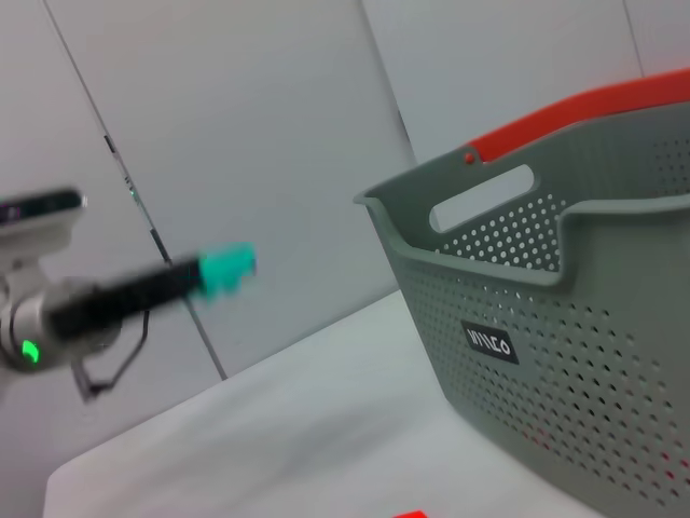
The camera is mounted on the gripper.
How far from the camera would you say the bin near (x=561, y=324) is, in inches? 12.8in
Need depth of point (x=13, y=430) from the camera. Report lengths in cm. 80.3cm
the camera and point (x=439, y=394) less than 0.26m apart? No
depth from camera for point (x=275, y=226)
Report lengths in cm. 88.2cm
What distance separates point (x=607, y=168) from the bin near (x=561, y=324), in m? 0.323m
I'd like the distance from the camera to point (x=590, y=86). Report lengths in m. 0.624m
